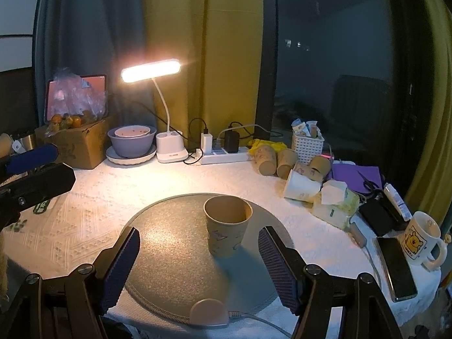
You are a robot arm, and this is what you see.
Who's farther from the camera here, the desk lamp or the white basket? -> desk lamp
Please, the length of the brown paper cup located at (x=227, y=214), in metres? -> 0.095
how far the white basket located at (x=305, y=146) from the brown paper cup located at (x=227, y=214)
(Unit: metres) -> 0.395
